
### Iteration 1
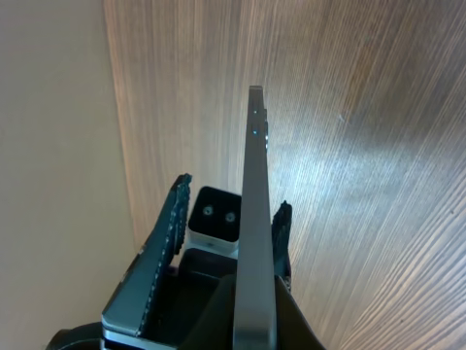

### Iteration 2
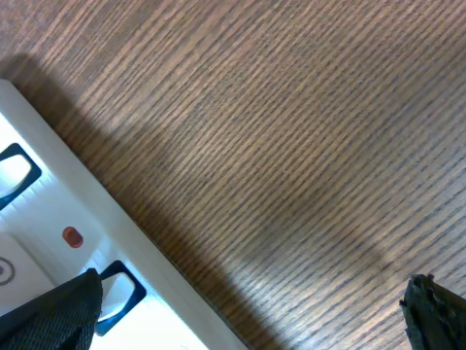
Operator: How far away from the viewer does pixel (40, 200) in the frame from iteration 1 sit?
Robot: Looks like 522 mm.
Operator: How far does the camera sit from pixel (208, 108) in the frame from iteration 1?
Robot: 455 mm from the camera.
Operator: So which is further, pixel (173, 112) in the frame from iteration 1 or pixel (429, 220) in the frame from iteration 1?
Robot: Pixel (173, 112) in the frame from iteration 1 sits farther back.
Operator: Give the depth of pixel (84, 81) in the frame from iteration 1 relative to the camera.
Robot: Somewhere near 504 mm.
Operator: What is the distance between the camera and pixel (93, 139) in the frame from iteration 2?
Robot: That's 129 mm.
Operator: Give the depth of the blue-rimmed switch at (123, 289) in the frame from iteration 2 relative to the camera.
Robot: The depth is 107 mm.
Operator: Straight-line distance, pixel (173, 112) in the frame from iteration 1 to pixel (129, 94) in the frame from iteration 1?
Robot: About 97 mm apart.
